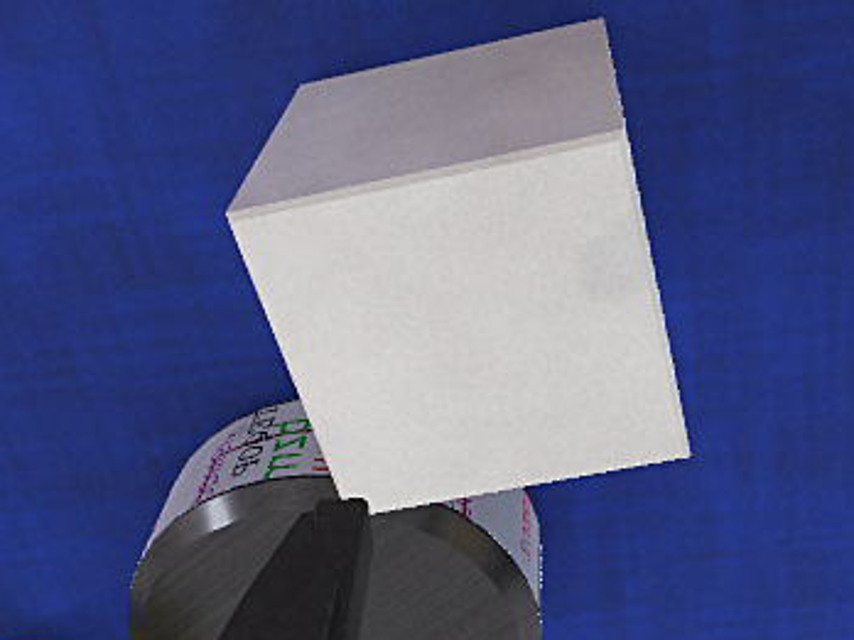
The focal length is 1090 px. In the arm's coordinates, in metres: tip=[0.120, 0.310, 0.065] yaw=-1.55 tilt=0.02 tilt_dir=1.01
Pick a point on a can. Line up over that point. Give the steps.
Can: pixel (420, 597)
Spot straight below the gripper: (608, 369)
Offset right in the picture ≈ -0.035 m
Offset up in the picture ≈ -0.067 m
Picture right, in the arm's axes = (cos(yaw), sin(yaw)) = (cos(-1.55), sin(-1.55)) = (0.021, -1.000)
Picture up, in the arm's axes = (-sin(yaw), cos(yaw)) = (1.000, 0.021)
Move = offset right * picture right + offset up * picture up = -0.035 * (0.021, -1.000) + (-0.067) * (1.000, 0.021) = (-0.068, 0.034) m
New position = tip + move = (0.120, 0.310) + (-0.068, 0.034) = (0.052, 0.344) m
Distance to move = sqrt((-0.068)^2 + 0.034^2) = 0.076 m
Lined up before moving (within 0.02 m)? 0.076 >= 0.02, so no
